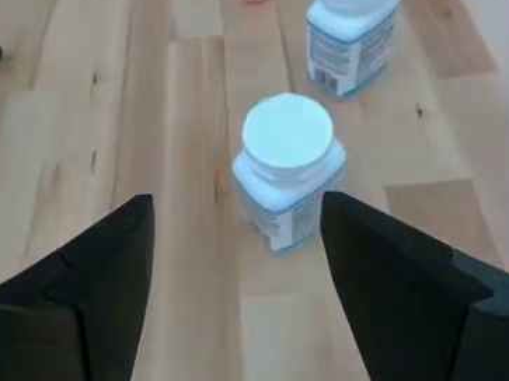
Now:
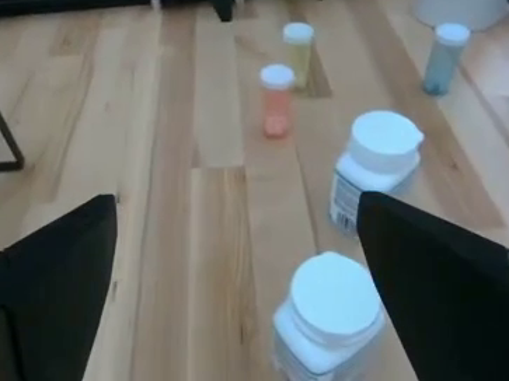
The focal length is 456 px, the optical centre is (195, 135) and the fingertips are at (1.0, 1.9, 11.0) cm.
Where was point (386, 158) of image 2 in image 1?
out of view
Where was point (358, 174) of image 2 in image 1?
[329, 21]
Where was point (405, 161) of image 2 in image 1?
[380, 0]
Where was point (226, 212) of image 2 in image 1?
[203, 81]
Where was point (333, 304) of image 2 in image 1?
[286, 141]
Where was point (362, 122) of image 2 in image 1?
out of view
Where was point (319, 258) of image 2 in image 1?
[273, 100]
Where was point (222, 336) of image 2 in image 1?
[197, 199]
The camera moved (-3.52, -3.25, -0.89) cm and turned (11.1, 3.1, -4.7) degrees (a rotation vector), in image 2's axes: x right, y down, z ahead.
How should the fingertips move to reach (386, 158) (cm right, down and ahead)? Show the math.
Same point in image 1: out of view, so can't triangulate
Depth ≈ 26.6 cm
Right of the camera = (x − centre x) × depth ÷ focal length = (386 − 195) × 26.6 ÷ 456 = 11.1 cm
Down from the camera = (y − centre y) × depth ÷ focal length = (158 − 135) × 26.6 ÷ 456 = 1.3 cm
From the fingertips = (right, down, depth) − fingertips = (11.1, 1.3, 26.6) − (1.0, 1.9, 11.0) = (10.1, -0.6, 15.6) cm
Between the fingers? no
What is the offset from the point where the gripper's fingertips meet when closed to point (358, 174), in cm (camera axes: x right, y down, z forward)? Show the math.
Same point in image 1: (329, 21)
Lens distortion: small
With the camera's turn undone = (329, 21) rotated by (-11.1, -3.1, 4.7) degrees = (304, 122)
Shift in x = 304 − 358 = -54 px
Pixels from centre = 304 − 195 = 109 px
Depth = (focal length × move right − pixels from centre × move ahead) ÷ shift = (456 × (-3.52) − 109 × (-0.89)) ÷ (-54) = (-1605.12 − (-97.01)) ÷ (-54) = -1508.11 ÷ (-54) = 27.9 cm
Right of the camera = (x − centre x) × depth ÷ focal length = (358 − 195) × 27.9 ÷ 456 = 10.0 cm
Down from the camera = (y − centre y) × depth ÷ focal length = (174 − 135) × 27.9 ÷ 456 = 2.4 cm
From the fingertips = (right, down, depth) − fingertips = (10.0, 2.4, 27.9) − (1.0, 1.9, 11.0) = (9.0, 0.5, 16.9) cm
Between the fingers? no
